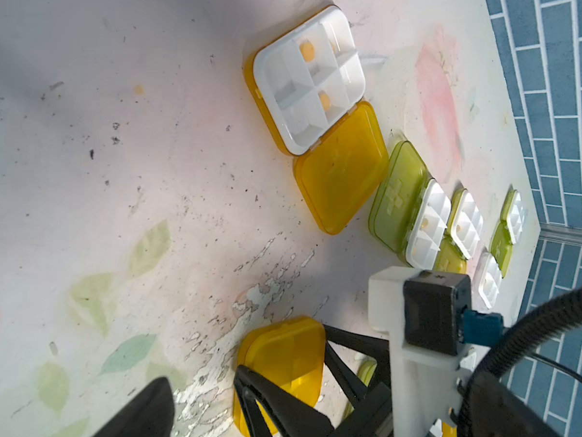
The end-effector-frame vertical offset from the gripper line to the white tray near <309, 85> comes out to 5 centimetres up.
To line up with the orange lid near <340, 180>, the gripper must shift right.
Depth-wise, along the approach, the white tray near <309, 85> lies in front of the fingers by 18 centimetres.
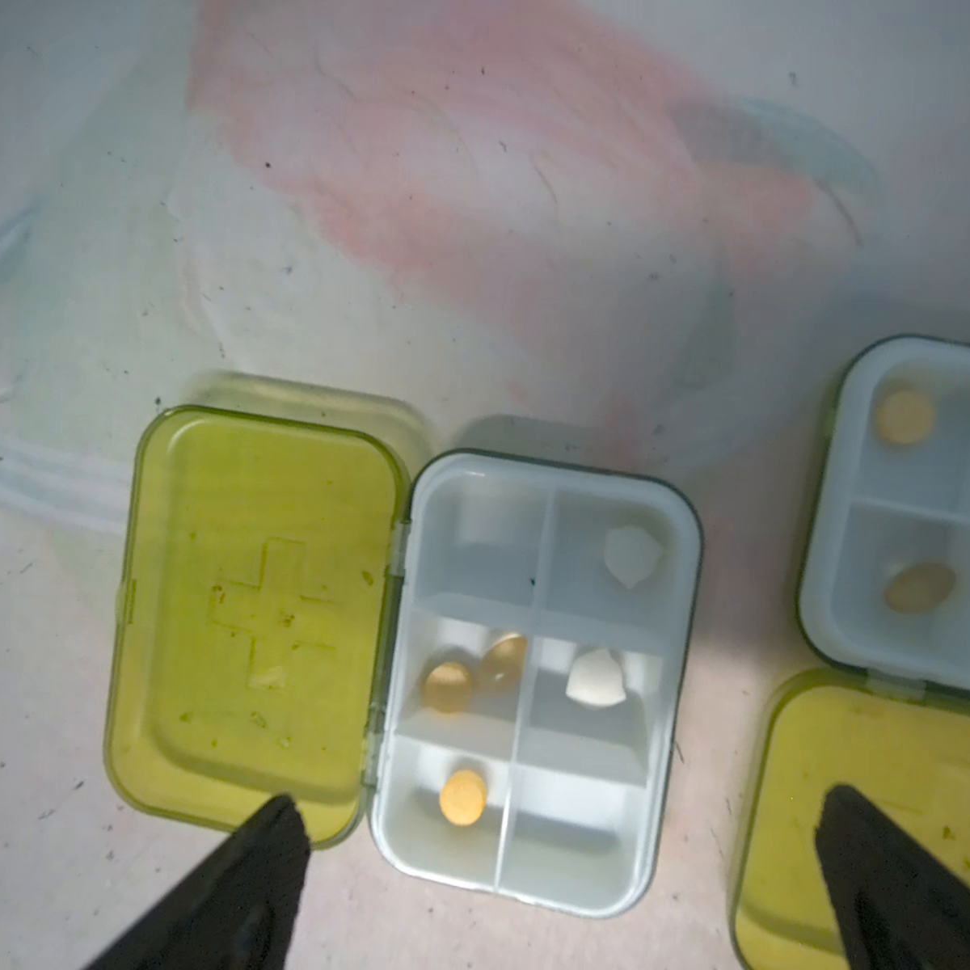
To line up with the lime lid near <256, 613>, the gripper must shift left.
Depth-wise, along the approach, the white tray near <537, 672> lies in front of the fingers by 4 centimetres.
